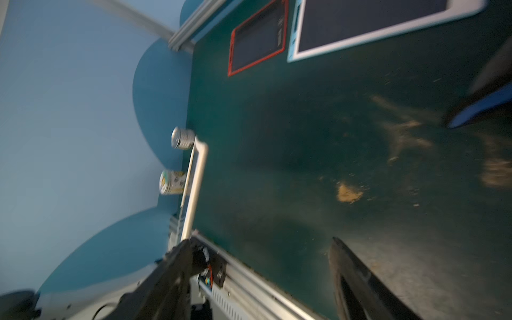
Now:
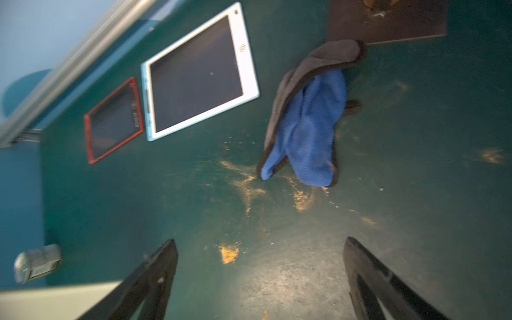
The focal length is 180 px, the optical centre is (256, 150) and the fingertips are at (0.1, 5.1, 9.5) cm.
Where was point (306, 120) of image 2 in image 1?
out of view
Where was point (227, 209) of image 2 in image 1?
[362, 150]
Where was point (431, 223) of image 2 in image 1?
out of view
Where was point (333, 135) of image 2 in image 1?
out of view
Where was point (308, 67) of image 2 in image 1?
out of view
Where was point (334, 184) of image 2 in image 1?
out of view
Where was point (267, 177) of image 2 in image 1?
[455, 126]
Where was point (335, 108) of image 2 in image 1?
out of view
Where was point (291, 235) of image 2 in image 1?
[453, 207]
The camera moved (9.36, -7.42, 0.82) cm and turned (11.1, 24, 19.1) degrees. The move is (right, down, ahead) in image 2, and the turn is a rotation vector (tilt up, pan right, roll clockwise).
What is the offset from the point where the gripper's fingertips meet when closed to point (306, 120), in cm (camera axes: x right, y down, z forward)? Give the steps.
In image 1: out of view, so can't triangulate
Estimated depth ≈ 23.3 cm
Right of the camera ≈ 6.5 cm
Down from the camera ≈ -3.6 cm
From the fingertips = (right, down, depth) - fingertips = (6.5, -3.6, 23.3) - (0.1, 5.1, 9.5) = (6.4, -8.7, 13.8) cm
Between the fingers? no
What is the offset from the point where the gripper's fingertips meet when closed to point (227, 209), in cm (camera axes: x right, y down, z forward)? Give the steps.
In image 1: (362, 150)
Lens distortion: small
With the camera's turn undone = (362, 150) rotated by (-11.1, -24, -19.1) degrees = (278, 164)
Disparity in x = 278 - 227 = 51 px
Pixels from centre = 278 - 256 = 22 px
Depth = (focal length · move right - pixels from centre · move ahead) / disparity = (180 · 9.36 - 22 · 0.82) / 51 = (1684.8 - 18.04) / 51 = 1666.76 / 51 = 32.7 cm
Right of the camera ≈ -5.1 cm
Down from the camera ≈ 10.1 cm
From the fingertips = (right, down, depth) - fingertips = (-5.1, 10.1, 32.7) - (0.1, 5.1, 9.5) = (-5.2, 5.0, 23.2) cm
Between the fingers? no
